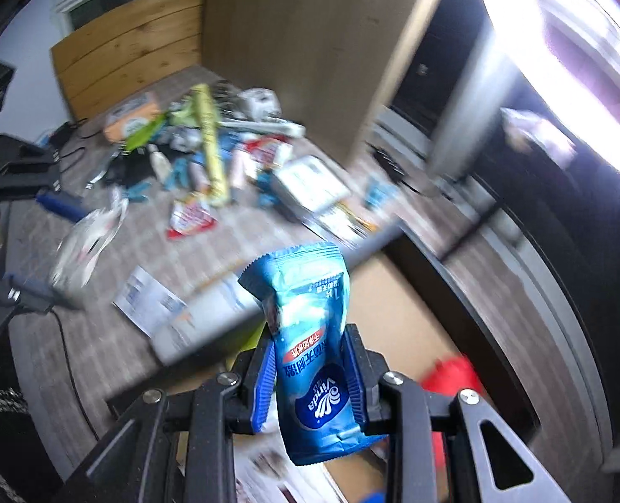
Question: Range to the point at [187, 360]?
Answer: 7in.

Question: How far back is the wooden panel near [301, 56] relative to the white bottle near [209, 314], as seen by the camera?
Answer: 3in.

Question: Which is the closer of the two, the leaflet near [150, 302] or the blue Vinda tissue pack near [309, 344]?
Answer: The blue Vinda tissue pack.

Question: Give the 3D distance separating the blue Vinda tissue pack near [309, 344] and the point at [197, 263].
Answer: 8in.

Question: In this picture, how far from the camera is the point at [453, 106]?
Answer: 10in.

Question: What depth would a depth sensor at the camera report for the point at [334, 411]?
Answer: 4in.

